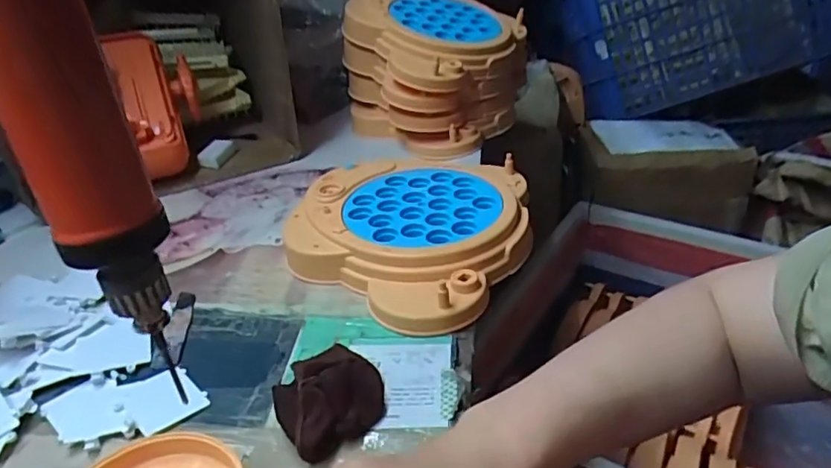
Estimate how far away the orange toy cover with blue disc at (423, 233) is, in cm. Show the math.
Endpoints: (283, 244), (532, 244)
Physical span: about 26.1 cm
Span in pixels = 532 - 283 = 249 px
Focal length: about 560 px
Distance from the camera = focal length * physical span / span in pixels = 560 * 26.1 / 249 = 58.7 cm
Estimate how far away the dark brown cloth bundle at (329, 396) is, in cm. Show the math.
Endpoints: (282, 430), (377, 368)
Physical span: about 8.3 cm
Span in pixels = sqrt((377 - 282)^2 + (430 - 368)^2) = 113 px
Distance from the camera = focal length * physical span / span in pixels = 560 * 8.3 / 113 = 41.1 cm
